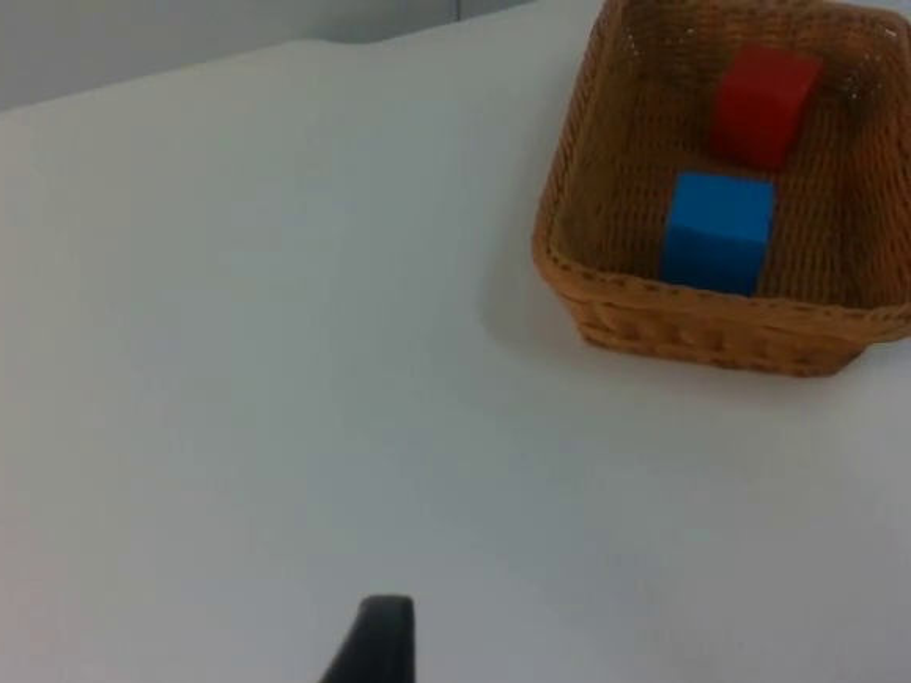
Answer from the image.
### Looking at this image, is the red cube at (765, 87) narrow enough for a gripper whose fingers open to 3.1 cm?
no

### In the camera's frame, what displacement brings the red cube at (765, 87) to where the blue cube at (719, 213) is? Give left/right, up/down and forward/back.
4.7 cm to the left / 8.5 cm down / 6.9 cm back

### is the blue cube at (719, 213) down or up from the basket at (639, 95) in the frame
down

